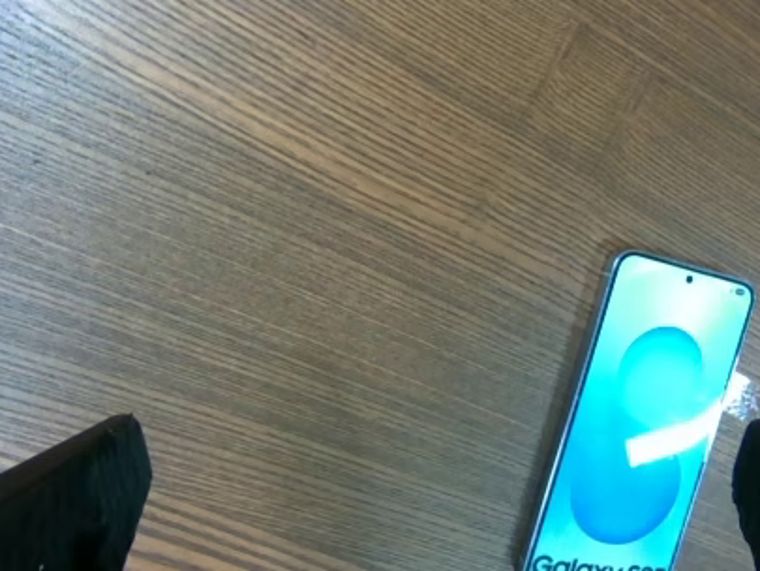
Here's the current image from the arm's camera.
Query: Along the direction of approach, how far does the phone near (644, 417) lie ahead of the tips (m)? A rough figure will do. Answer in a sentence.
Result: Along where the gripper points, the separation between its tips and the phone near (644, 417) is 0.12 m.
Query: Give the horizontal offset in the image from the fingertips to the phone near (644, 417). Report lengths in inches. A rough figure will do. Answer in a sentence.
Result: Seen from the wrist camera, the phone near (644, 417) is offset from the fingertips by 3 in right.
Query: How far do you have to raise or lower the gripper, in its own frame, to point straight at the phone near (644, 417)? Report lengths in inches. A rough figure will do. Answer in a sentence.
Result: The up/down move of the end effector in its own frame that lines it up with the phone near (644, 417) is 4 in down.
